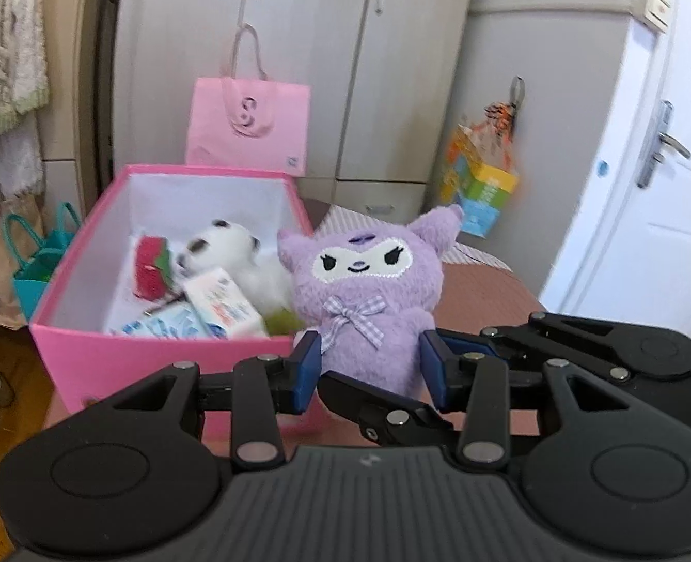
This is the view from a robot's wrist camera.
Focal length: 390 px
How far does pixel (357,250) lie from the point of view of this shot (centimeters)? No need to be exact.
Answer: 18 centimeters
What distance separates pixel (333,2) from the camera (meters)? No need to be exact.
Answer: 0.88 meters
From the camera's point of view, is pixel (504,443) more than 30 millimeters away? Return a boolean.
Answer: true
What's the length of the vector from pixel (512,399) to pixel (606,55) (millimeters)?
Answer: 838 millimeters
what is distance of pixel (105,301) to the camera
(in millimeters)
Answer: 328 millimeters
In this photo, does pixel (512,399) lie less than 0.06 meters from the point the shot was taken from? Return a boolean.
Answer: false
